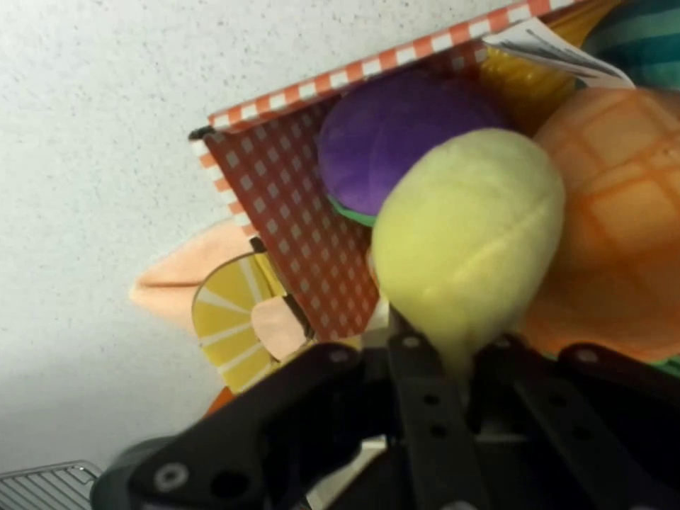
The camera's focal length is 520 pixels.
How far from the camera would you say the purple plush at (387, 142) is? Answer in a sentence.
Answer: In this image, the depth of the purple plush at (387, 142) is roughly 0.203 meters.
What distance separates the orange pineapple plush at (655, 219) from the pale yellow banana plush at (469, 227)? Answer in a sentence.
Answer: The distance of the orange pineapple plush at (655, 219) from the pale yellow banana plush at (469, 227) is about 0.054 meters.
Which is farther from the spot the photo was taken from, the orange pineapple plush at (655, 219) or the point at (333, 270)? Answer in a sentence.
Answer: Seen from the camera, of the orange pineapple plush at (655, 219) and the point at (333, 270) the further one is the point at (333, 270).
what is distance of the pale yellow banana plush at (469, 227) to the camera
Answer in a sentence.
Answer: Measured from the camera, the pale yellow banana plush at (469, 227) is 0.132 meters away.
